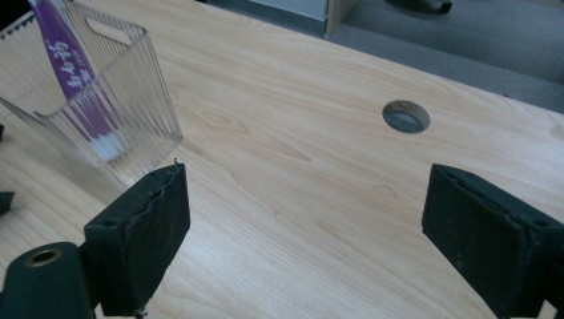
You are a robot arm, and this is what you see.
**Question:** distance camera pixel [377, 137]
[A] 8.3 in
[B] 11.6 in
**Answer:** B

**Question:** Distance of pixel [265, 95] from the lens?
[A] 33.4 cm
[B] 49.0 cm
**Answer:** A

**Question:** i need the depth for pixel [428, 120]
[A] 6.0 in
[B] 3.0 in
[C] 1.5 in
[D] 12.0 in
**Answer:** D

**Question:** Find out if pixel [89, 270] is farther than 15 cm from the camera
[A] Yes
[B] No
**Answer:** B

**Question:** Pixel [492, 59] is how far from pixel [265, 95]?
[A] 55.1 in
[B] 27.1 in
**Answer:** A

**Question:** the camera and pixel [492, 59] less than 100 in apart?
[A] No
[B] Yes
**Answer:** B

